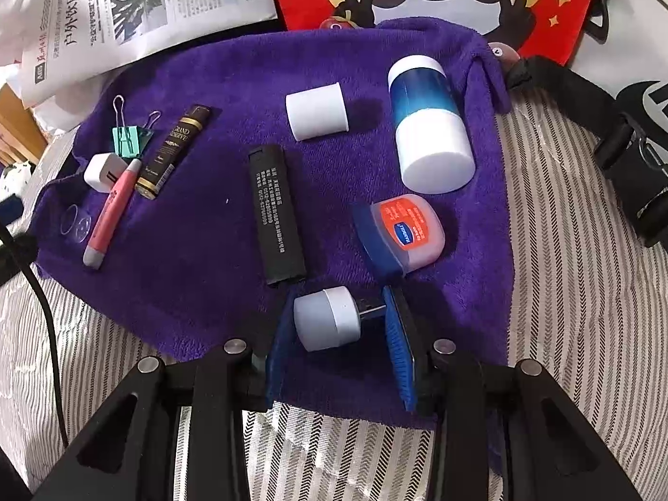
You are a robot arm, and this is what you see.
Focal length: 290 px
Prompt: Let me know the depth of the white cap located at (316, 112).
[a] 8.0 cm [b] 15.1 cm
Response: b

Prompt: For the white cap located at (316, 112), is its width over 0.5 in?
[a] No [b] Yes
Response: b

